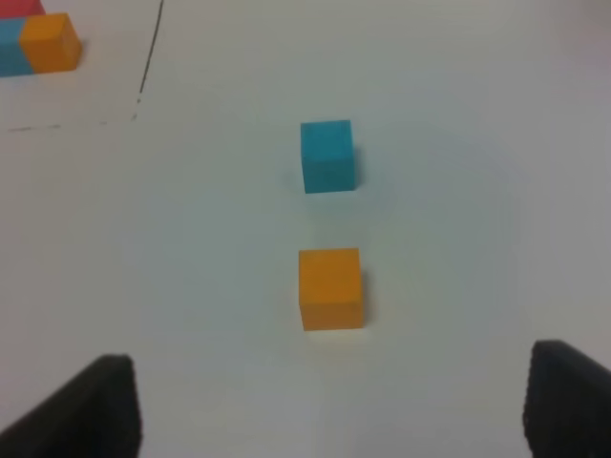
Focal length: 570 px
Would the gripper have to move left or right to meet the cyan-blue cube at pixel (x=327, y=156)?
right
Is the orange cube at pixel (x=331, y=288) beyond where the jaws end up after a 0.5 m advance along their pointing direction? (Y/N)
N.
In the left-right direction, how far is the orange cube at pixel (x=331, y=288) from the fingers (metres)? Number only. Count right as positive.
0.014
